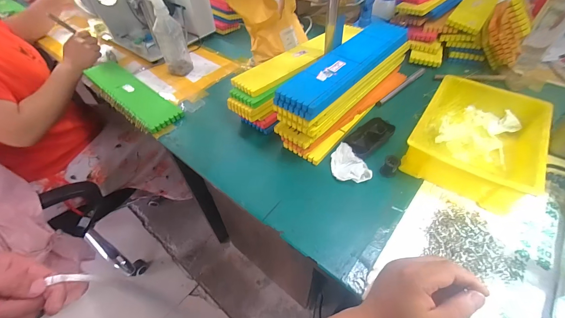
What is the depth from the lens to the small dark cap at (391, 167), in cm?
44.9
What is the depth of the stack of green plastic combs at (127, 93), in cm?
64.1
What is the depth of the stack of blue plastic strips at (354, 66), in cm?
50.2
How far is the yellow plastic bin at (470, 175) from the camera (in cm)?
45.7
